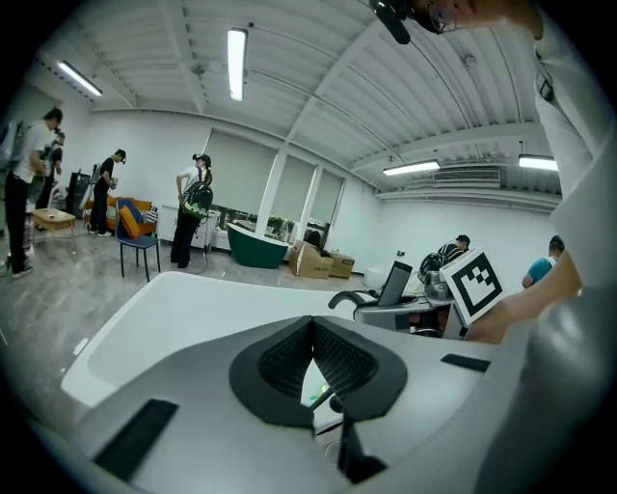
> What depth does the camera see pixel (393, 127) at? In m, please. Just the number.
1.654
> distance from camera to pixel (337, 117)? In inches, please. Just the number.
71.7
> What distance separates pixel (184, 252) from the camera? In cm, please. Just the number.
159.2
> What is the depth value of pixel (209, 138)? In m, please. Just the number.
2.204
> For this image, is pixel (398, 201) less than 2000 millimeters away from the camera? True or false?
false
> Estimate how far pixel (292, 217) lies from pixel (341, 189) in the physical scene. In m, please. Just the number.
1.479
